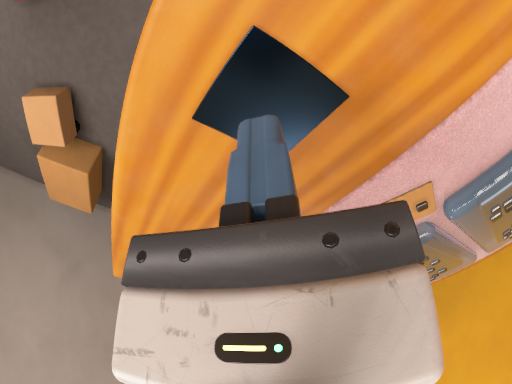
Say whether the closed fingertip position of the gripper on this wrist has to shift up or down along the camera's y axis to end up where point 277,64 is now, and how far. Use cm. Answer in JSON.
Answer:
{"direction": "up", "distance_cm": 5.8}

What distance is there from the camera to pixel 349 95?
6.38 inches

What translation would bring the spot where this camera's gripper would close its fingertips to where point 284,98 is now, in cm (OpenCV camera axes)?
(1.5, -4.2, 3.7)

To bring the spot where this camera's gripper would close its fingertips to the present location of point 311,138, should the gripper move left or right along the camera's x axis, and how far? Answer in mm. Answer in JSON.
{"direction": "right", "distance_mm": 42}

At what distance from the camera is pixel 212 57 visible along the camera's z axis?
0.460ft

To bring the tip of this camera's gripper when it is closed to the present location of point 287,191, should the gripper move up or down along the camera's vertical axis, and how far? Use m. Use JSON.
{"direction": "down", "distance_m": 0.026}

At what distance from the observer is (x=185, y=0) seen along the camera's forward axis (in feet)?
0.350

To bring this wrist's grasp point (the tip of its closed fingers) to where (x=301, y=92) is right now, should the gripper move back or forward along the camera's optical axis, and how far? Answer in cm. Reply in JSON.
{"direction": "forward", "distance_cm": 3.2}

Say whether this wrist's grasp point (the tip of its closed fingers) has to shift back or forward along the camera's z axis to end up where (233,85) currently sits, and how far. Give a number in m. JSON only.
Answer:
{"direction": "forward", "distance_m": 0.028}

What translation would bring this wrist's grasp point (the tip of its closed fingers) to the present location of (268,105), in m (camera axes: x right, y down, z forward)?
(0.004, -0.038, 0.042)

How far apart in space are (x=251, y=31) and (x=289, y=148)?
106 millimetres

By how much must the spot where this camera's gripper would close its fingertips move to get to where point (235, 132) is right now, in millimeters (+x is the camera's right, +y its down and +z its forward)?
(-22, -22, 63)

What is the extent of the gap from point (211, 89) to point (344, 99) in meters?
0.099

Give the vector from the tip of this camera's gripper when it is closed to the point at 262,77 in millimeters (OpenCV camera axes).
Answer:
(-1, -52, 23)

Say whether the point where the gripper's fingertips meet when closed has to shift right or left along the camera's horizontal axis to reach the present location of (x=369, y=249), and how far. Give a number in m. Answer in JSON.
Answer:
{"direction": "right", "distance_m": 0.024}

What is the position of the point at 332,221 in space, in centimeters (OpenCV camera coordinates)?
(2.1, 0.8, 6.4)

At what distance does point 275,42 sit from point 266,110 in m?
0.055

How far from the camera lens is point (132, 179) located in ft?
0.793

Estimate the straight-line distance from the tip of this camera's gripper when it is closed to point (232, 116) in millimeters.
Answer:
64

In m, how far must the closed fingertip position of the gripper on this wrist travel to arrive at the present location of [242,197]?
0.053
